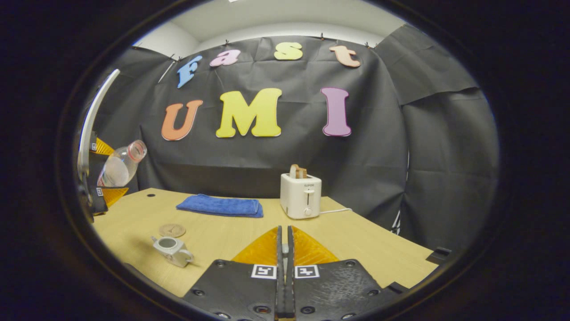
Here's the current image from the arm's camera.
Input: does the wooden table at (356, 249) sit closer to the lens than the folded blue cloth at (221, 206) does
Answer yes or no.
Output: Yes
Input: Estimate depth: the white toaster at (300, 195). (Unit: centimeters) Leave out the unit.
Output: 46.5
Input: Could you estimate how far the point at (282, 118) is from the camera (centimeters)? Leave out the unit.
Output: 68.2
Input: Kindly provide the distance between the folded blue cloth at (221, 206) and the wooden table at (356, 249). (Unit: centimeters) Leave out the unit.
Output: 51.0
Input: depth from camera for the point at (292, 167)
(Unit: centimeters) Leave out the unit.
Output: 60.0
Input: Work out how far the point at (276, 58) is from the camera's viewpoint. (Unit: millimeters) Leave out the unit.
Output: 698
